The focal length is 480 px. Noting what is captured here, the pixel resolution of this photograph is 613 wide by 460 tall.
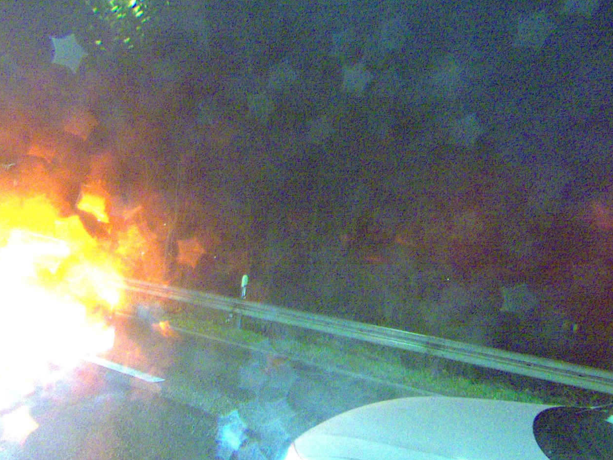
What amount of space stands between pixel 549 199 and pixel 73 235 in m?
21.6

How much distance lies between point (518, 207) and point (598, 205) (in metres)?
13.4

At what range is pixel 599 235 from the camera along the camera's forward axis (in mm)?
14357

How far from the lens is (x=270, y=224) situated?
16.1 meters

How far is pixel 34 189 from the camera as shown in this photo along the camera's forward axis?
70.0ft

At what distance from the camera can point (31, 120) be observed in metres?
34.8

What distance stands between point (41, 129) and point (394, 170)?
3132 centimetres

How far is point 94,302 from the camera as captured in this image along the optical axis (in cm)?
490

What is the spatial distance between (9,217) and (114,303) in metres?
19.3

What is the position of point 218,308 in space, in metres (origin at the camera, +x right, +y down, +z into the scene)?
(-1.88, 1.61, 10.11)

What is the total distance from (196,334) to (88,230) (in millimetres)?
10207

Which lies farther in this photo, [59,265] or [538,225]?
[538,225]

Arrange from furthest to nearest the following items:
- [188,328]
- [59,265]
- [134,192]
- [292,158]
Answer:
[134,192] > [292,158] > [188,328] > [59,265]

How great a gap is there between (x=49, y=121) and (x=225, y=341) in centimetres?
3503

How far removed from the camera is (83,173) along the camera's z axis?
23.8 m

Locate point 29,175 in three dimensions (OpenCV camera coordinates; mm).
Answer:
(-12822, -2446, 21650)

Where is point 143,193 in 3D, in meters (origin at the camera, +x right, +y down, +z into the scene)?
(-5.62, -1.20, 16.42)

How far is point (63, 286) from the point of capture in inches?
177

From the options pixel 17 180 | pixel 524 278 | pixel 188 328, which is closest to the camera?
pixel 188 328

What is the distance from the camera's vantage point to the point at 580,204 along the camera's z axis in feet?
46.3

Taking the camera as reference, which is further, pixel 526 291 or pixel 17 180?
pixel 526 291

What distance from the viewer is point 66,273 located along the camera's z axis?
4.65 meters
